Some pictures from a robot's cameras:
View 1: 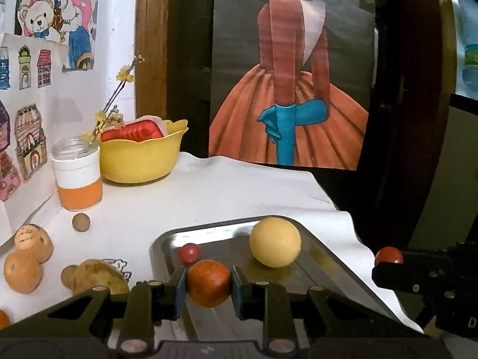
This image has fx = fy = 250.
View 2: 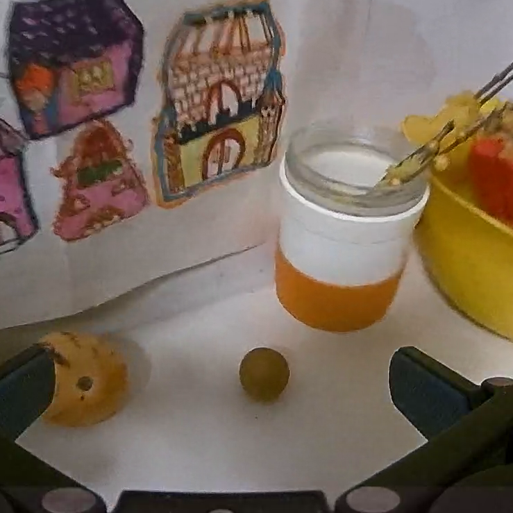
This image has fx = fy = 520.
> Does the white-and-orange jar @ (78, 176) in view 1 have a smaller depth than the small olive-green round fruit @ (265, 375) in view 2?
no
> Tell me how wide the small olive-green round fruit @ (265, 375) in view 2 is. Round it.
~3 cm
